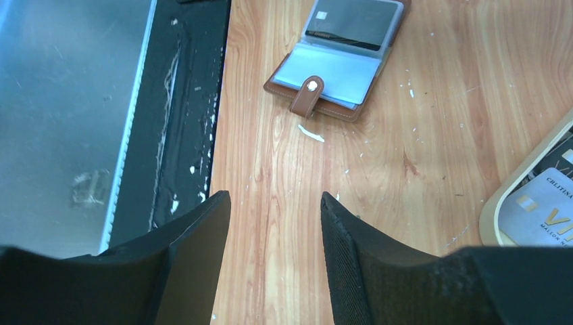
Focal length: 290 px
If you covered the half of the photo that doesn't show the thin credit card at x=536, y=211, which half would stay visible, left or right?
Answer:
right
Between the thin credit card at x=536, y=211 and the image centre, which has the larger pixel x-coordinate, the centre or the object?
Answer:
the object
